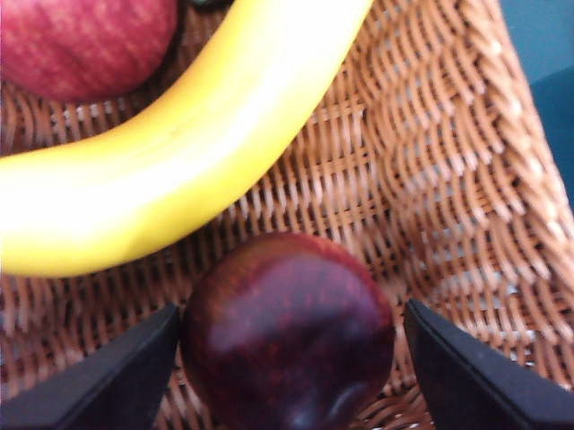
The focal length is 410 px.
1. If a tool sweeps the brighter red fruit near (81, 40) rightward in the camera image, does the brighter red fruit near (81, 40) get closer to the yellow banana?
yes
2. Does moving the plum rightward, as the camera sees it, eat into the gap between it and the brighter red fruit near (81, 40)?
no
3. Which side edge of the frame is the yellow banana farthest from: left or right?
right
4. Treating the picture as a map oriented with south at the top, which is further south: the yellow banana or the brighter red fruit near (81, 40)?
the brighter red fruit
